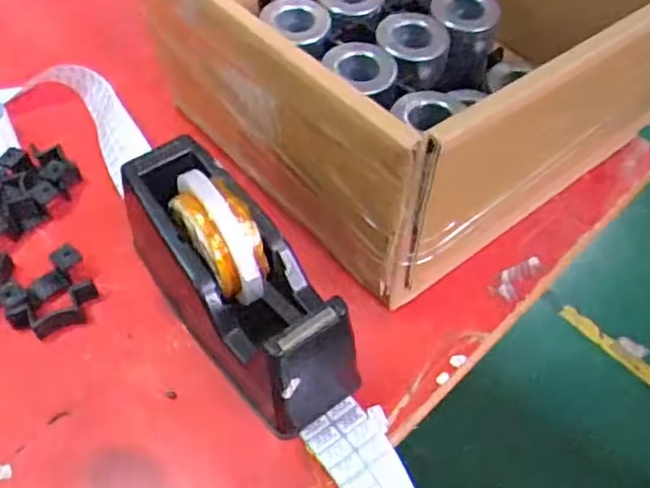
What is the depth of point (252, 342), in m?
0.403
